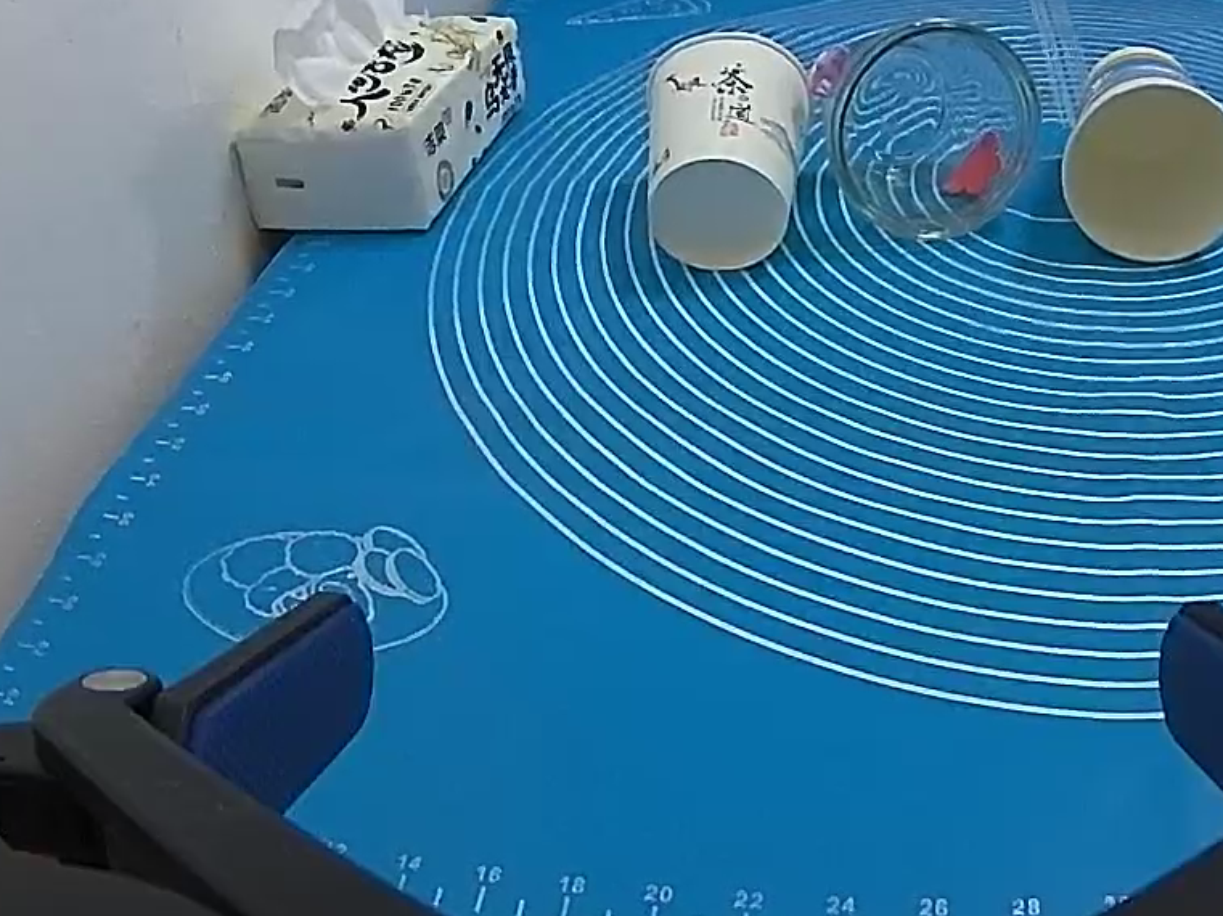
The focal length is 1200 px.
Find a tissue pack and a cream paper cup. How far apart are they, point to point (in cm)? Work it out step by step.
Tissue pack: pixel (375, 155), depth ≈ 47.1 cm
Cream paper cup: pixel (723, 97), depth ≈ 44.3 cm
Difference in the image plane ≈ 14.6 cm
Depth difference = 47.1 − 44.3 = 2.8 cm
Total distance = √(difference in the image plane² + depth difference²) = √(14.6² + 2.8²) = 14.9 cm
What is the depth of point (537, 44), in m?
0.673
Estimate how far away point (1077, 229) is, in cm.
46.0
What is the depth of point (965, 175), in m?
0.461
